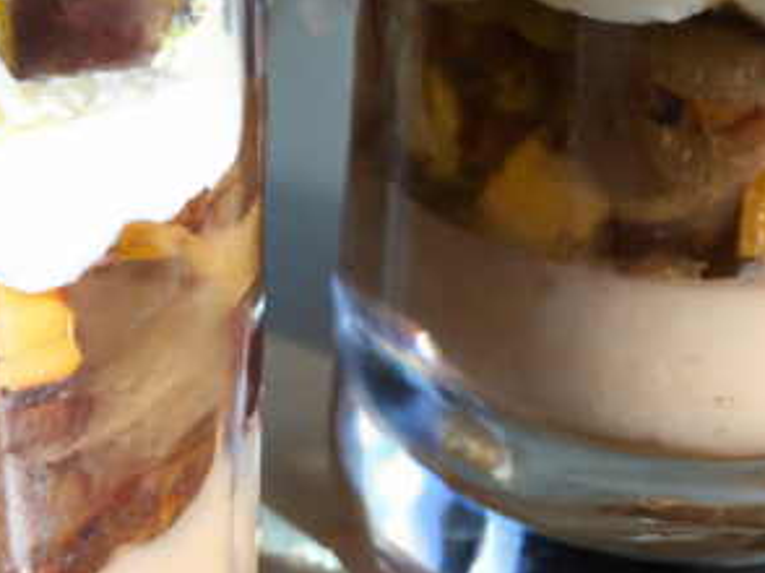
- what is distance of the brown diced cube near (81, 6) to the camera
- 196 mm
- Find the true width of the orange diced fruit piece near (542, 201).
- 12 mm
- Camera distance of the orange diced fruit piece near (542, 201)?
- 255 mm
